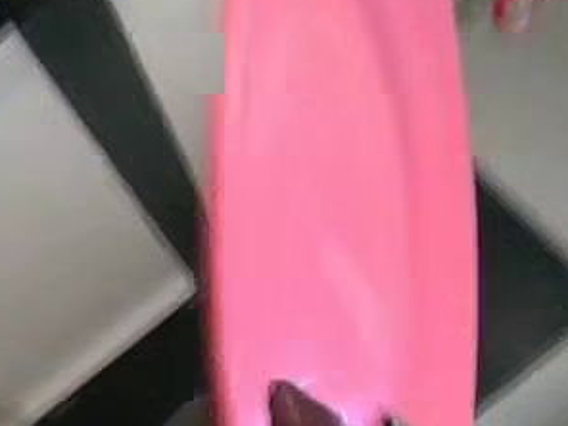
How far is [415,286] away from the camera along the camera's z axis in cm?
22.8

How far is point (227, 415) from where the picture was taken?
0.089 m

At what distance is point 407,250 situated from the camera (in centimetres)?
22.2

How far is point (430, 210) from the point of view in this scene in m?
0.234

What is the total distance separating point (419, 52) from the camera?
0.216 m
